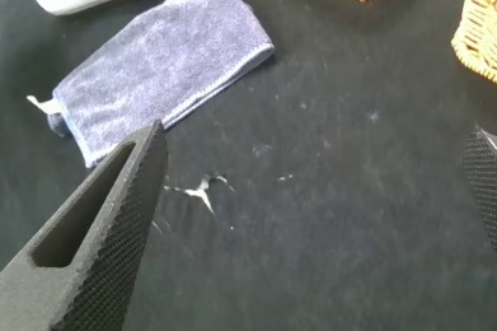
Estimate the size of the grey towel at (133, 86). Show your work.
True span ≈ 17.0 cm
Endpoints: (71, 132), (246, 4)
Span in the image = √((246 − 71)² + (132 − 4)²) = 217 px
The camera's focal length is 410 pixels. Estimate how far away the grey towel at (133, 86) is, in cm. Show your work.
Depth = focal length × true span ÷ span in the image = 410 × 17.0 ÷ 217 = 32.1 cm
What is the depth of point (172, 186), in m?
0.304
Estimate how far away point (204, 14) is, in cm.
32.8
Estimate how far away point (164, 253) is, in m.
0.284
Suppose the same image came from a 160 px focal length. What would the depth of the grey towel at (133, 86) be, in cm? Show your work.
Depth = focal length × true span ÷ span in the image = 160 × 17.0 ÷ 217 = 12.5 cm
